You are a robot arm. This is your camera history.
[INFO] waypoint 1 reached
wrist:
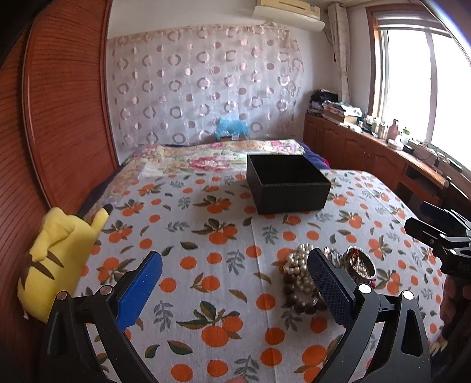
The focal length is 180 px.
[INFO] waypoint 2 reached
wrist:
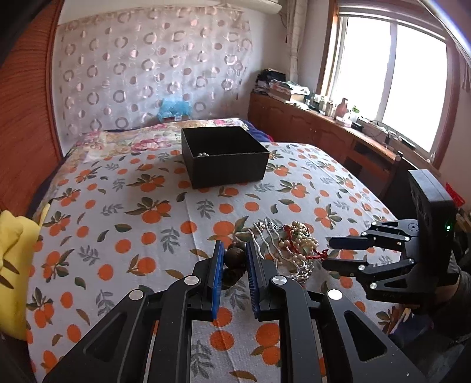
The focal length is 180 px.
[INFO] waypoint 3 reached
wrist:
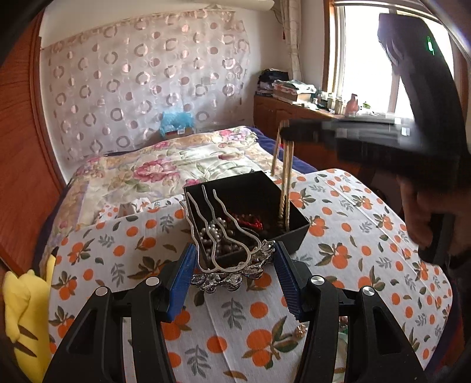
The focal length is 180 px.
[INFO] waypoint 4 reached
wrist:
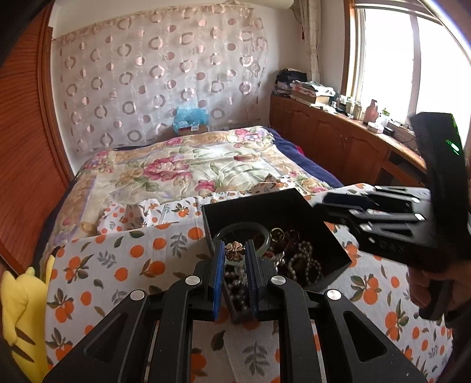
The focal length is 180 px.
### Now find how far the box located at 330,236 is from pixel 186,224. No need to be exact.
Straight line: 0.2 metres.

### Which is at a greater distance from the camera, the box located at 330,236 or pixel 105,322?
I'd go with the box located at 330,236.

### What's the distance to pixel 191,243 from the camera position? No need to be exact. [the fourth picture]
About 0.2 metres.

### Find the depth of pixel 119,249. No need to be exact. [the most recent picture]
That's 0.2 metres.

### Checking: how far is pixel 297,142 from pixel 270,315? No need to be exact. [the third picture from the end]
It comes to 1.8 metres.

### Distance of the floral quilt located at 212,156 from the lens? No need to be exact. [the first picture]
About 1.3 metres.

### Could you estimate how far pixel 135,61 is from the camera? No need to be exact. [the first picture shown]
Roughly 1.3 metres.

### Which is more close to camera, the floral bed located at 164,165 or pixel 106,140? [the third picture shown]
The floral bed located at 164,165 is nearer.

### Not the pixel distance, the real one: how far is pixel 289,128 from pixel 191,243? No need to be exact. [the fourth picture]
I get 1.9 metres.

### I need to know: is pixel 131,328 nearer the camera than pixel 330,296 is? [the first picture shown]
No.

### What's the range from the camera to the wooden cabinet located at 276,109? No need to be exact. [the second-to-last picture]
I'd estimate 1.7 metres.

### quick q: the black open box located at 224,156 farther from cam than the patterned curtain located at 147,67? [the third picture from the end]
No.

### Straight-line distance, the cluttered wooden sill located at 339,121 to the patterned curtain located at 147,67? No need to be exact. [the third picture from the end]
approx 1.9 metres

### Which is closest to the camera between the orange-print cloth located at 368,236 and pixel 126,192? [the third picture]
The orange-print cloth located at 368,236, it seems.

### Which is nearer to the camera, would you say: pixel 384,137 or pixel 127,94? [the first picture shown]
Looks like pixel 384,137.

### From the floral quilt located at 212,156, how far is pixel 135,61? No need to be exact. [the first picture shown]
About 1.6 metres apart.

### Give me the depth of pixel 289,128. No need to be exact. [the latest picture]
The depth is 1.8 metres.

